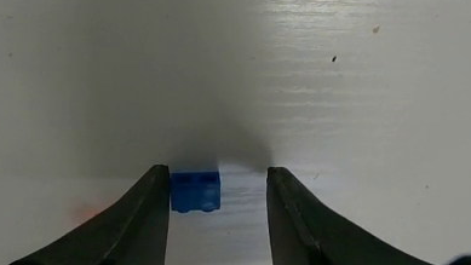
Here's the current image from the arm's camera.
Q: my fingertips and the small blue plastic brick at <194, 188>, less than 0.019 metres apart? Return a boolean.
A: True
